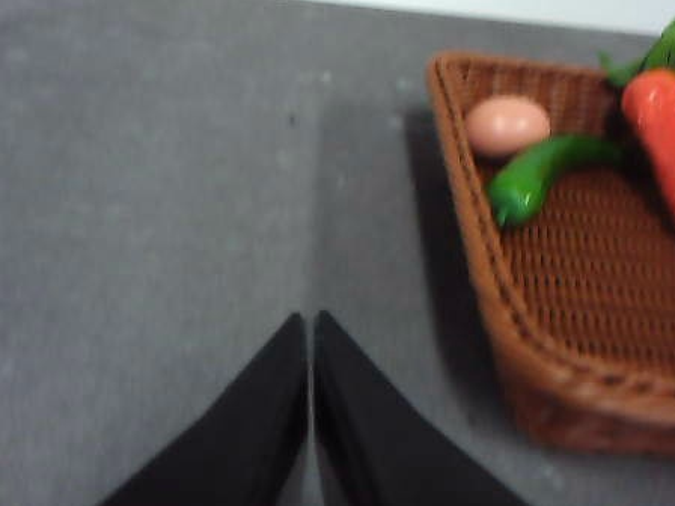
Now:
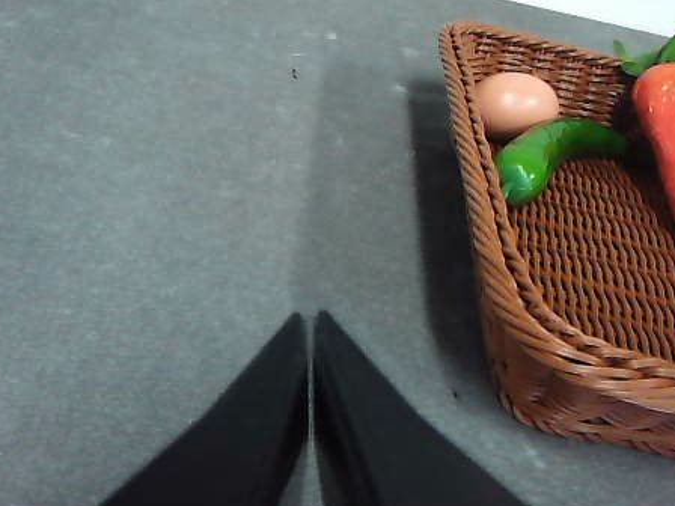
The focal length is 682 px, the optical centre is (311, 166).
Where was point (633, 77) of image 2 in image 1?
[620, 89]
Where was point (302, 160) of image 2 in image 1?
[305, 205]
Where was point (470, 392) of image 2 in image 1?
[485, 418]
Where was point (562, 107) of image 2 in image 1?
[553, 126]
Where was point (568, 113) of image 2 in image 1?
[560, 131]
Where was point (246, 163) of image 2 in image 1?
[251, 214]
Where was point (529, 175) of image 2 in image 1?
[524, 197]
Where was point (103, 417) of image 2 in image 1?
hidden
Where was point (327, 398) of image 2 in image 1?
on the gripper
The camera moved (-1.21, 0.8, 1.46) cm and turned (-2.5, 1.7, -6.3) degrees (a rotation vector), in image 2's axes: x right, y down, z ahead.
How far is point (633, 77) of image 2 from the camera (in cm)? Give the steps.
Same point in image 1: (620, 89)
Lens distortion: small
Corrected for the turn = (620, 89) rotated by (2.5, -1.7, 6.3) degrees = (605, 93)
Disparity in x = 605 - 633 = -28 px
Pixels from centre = 605 - 311 = 294 px
Depth = (focal length · move right - pixels from centre · move ahead) / disparity = (682 · (-1.21) - 294 · 1.46) / (-28) = (-825.22 - 429.24) / (-28) = -1254.46 / (-28) = 44.8 cm
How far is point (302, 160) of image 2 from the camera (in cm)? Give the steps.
Same point in image 1: (305, 205)
Lens distortion: small
Corrected for the turn = (305, 205) rotated by (2.5, -1.7, 6.3) degrees = (282, 173)
Disparity in x = 282 - 302 = -20 px
Pixels from centre = 282 - 311 = -29 px
Depth = (focal length · move right - pixels from centre · move ahead) / disparity = (682 · (-1.21) - (-29) · 1.46) / (-20) = (-825.22 - (-42.34)) / (-20) = -782.88 / (-20) = 39.1 cm
